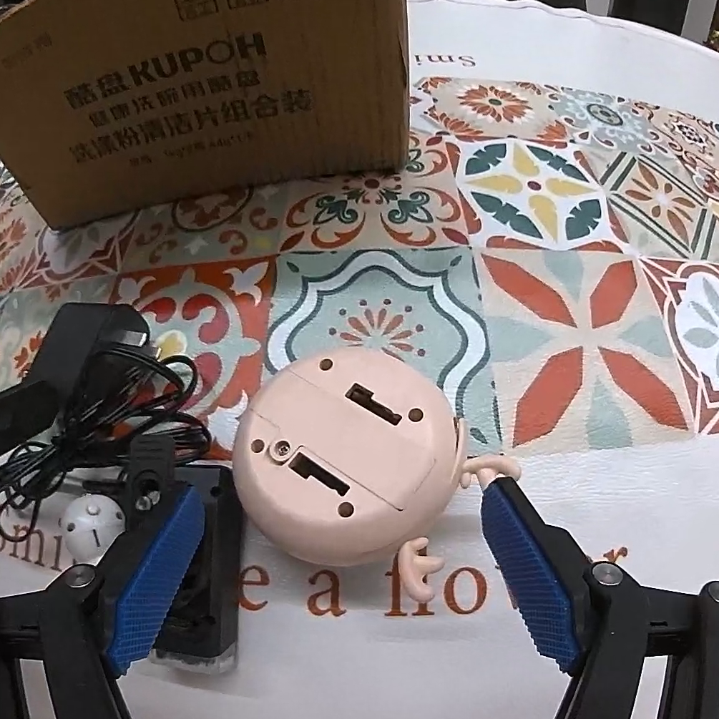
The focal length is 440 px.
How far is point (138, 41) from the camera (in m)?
0.138
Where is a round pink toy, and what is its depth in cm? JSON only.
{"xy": [352, 461], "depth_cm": 11.8}
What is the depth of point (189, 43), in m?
0.144
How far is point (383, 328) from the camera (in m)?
0.179
